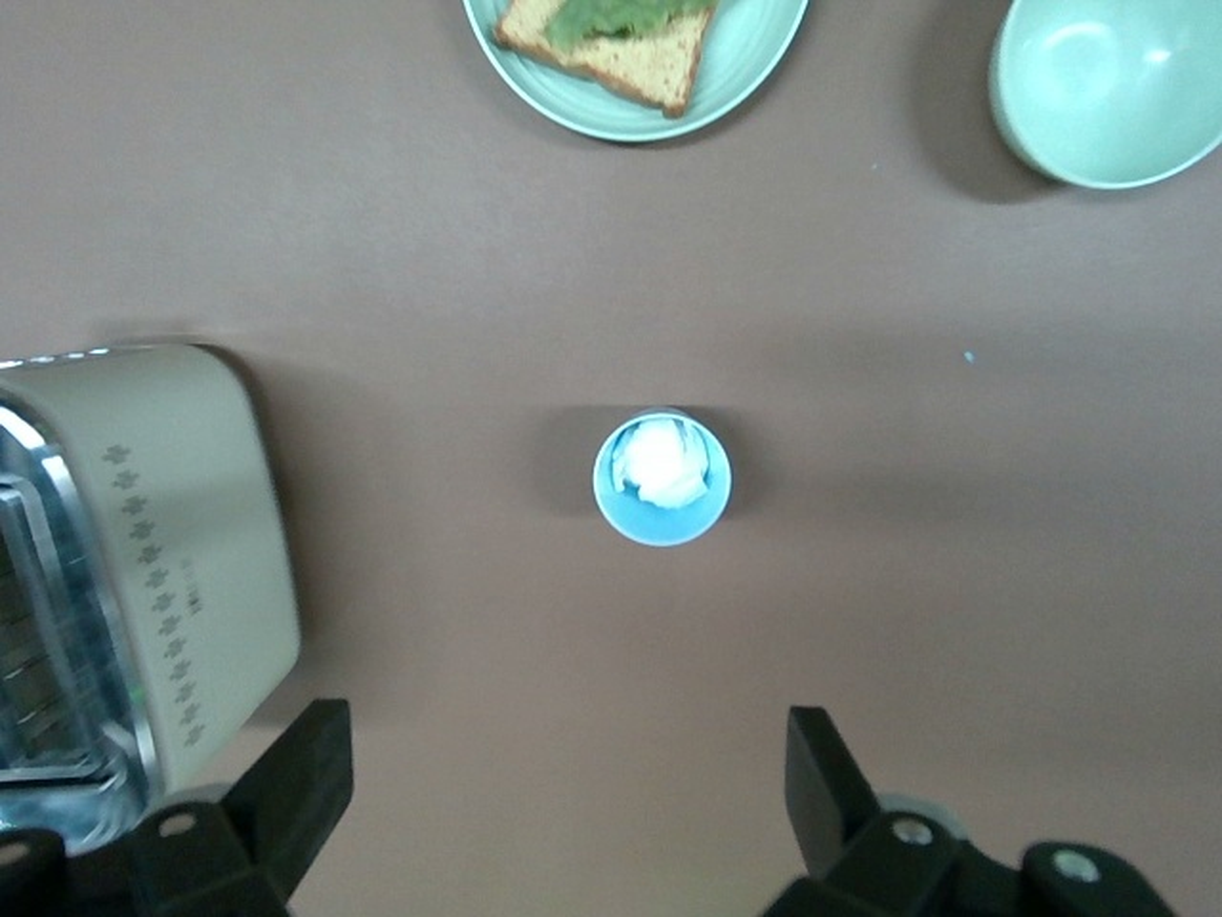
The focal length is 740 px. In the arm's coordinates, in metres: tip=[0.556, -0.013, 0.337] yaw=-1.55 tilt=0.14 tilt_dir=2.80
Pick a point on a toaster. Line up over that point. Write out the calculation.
Toaster: at (149, 631)
Where the gripper would land: (624, 459)
Error right in the picture: about -0.235 m
Error up in the picture: about -0.060 m
Picture right, in the arm's axes = (cos(yaw), sin(yaw)) = (cos(-1.55), sin(-1.55)) = (0.021, -1.000)
Picture up, in the arm's axes = (-sin(yaw), cos(yaw)) = (1.000, 0.021)
Move = error right * picture right + error up * picture up = -0.235 * (0.021, -1.000) + (-0.060) * (1.000, 0.021) = (-0.065, 0.234) m
New position = tip + move = (0.556, -0.013) + (-0.065, 0.234) = (0.491, 0.221) m
Length of the move = sqrt((-0.065)^2 + 0.234^2) = 0.243 m
Lined up to begin with (within 0.02 m)? 0.243 >= 0.02, so no
